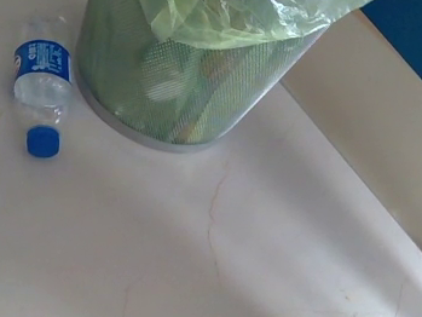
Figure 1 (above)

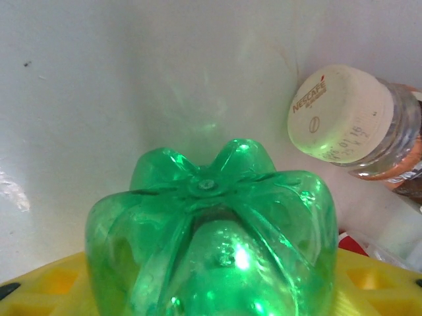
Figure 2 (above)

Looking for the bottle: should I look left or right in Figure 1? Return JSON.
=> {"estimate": "left"}
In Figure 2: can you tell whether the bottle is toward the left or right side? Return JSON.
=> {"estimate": "right"}
